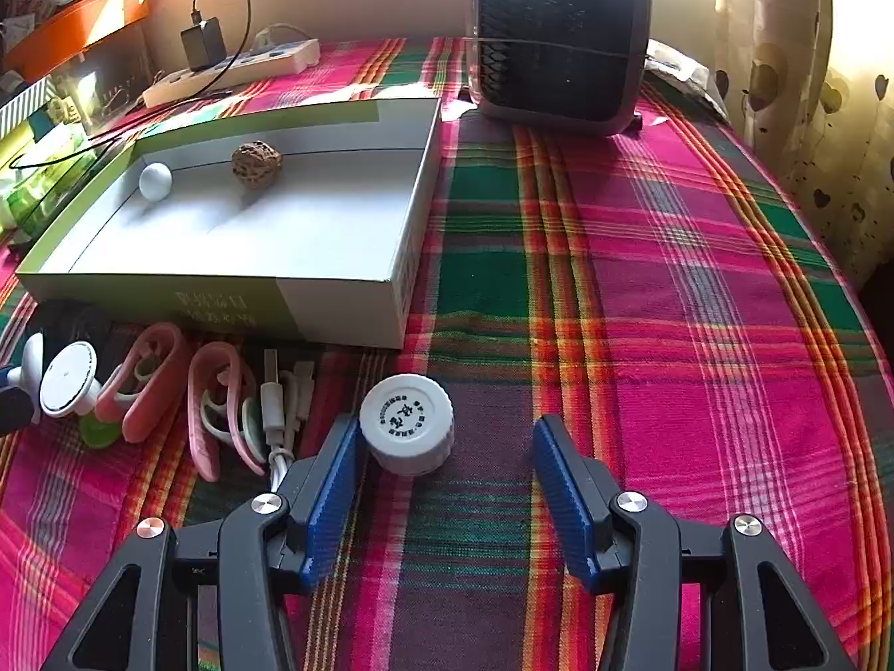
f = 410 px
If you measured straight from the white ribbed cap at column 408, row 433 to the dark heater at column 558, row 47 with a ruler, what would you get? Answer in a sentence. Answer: It comes to 22.8cm.
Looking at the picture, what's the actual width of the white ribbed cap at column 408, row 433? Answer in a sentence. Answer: I'd say 2.6cm.
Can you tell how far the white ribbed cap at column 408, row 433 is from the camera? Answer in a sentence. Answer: It's about 10.9cm away.
